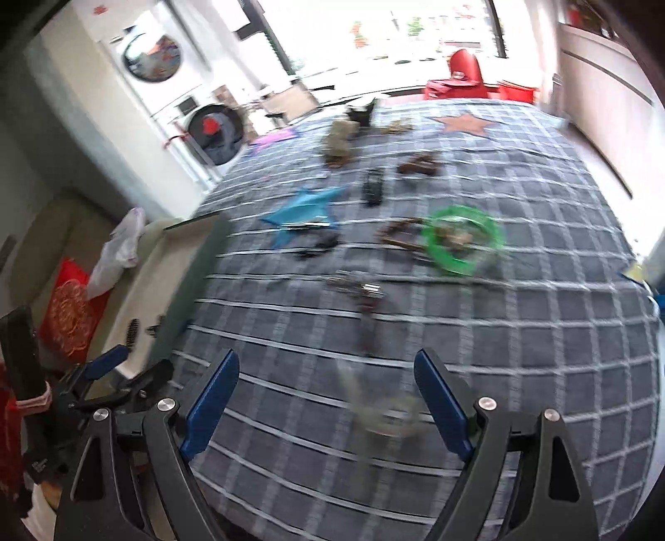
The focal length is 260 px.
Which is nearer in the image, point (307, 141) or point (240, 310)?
point (240, 310)

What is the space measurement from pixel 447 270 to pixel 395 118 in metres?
0.392

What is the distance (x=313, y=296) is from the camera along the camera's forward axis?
9.99 inches

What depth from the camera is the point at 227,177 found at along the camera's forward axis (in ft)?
1.825

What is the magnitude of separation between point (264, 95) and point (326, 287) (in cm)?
188.3

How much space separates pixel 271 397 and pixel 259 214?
277 millimetres

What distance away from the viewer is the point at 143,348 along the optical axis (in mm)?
319

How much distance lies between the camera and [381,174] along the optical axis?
32.3 centimetres

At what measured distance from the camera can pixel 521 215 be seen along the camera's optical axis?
0.209 m

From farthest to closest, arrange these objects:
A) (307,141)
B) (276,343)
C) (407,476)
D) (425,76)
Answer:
(425,76) → (307,141) → (276,343) → (407,476)

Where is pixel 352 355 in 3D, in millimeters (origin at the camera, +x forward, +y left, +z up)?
(205, -22, -58)

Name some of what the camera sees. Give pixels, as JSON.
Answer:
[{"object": "chain", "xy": [362, 291]}, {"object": "brown bracelet", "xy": [399, 233]}, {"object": "green bangle", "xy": [461, 241]}]

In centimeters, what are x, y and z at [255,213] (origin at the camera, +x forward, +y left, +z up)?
(39.0, 11.3, 11.4)

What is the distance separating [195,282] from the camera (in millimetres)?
326

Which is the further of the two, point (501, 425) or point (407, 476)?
point (407, 476)

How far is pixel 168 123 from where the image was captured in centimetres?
119.1

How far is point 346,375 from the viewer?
0.646 feet

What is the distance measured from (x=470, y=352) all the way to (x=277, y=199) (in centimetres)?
34.7
